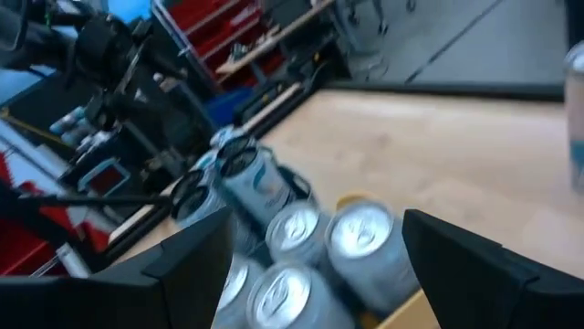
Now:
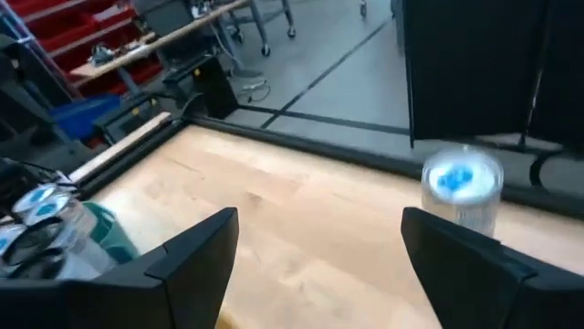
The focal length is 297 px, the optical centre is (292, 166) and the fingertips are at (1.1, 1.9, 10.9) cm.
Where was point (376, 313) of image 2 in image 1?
[511, 216]
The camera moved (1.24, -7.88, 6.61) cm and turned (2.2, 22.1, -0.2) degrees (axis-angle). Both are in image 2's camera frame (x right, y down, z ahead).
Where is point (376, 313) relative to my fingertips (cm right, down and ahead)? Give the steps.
In image 1: (511, 216)
Lens distortion: small
Corrected for the turn = (511, 216) rotated by (-2.2, -22.1, 0.2) degrees = (368, 219)
Parallax in y = 219 − 313 = -94 px
Pixels from centre = 219 − 166 = 53 px
Depth = (focal length × move down − pixels from centre × move ahead) / parallax = (297 × (-7.88) − 53 × 6.61) / (-94) = (-2340.36 − 350.33) / (-94) = -2690.69 / (-94) = 28.6 cm
Right of the camera ≈ 8.2 cm
Down from the camera ≈ 14.3 cm
From the fingertips = (right, down, depth) − fingertips = (8.2, 14.3, 28.6) − (1.1, 1.9, 10.9) = (7.1, 12.4, 17.7) cm
Would closing now pinch that exact spot? no
